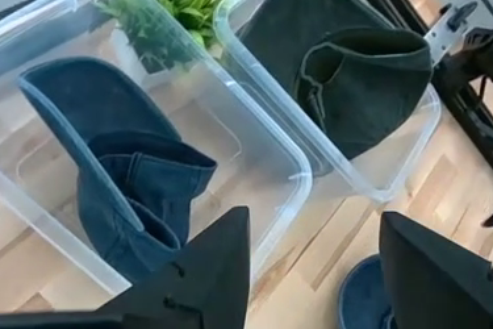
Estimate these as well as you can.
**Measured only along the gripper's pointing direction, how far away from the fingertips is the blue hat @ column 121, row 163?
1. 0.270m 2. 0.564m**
1

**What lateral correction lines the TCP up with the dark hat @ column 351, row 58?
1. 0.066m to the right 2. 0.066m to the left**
1

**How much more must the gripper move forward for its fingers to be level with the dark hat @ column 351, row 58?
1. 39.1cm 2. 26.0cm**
1

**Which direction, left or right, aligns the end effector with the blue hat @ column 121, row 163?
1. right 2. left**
2

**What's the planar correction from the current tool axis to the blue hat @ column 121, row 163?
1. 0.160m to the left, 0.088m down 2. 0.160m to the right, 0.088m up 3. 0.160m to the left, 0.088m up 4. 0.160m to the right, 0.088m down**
1

